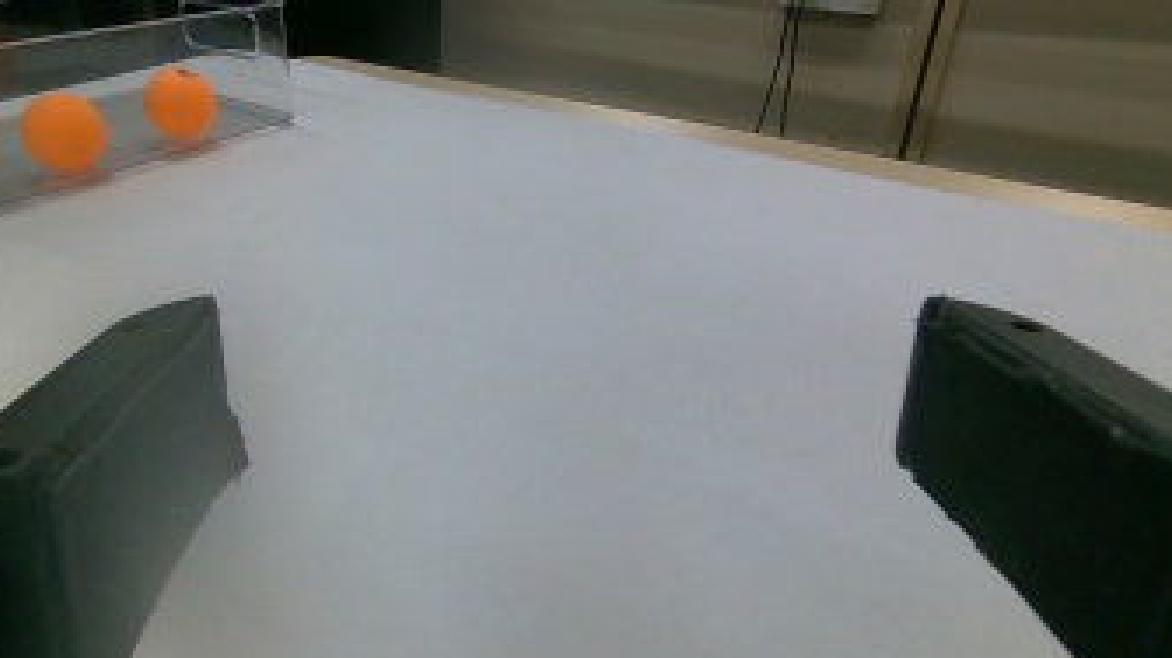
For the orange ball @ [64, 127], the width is 39 millimeters.
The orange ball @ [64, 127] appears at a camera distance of 377 millimeters.
